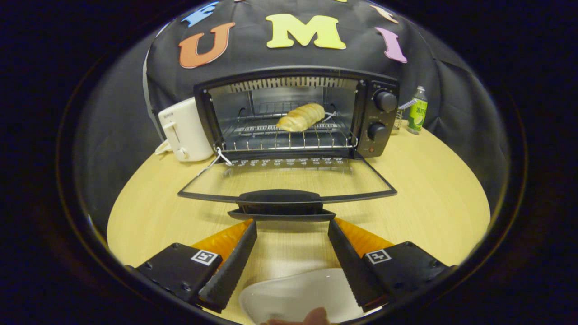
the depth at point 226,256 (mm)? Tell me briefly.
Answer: 76 millimeters or so.
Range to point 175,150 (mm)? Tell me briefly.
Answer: About 266 millimeters.
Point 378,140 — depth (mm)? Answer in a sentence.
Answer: I'd estimate 205 millimeters.
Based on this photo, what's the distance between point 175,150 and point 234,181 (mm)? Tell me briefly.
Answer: approx 189 millimeters
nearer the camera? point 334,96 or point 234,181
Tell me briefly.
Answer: point 234,181
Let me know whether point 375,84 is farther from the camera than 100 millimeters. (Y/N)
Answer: Y
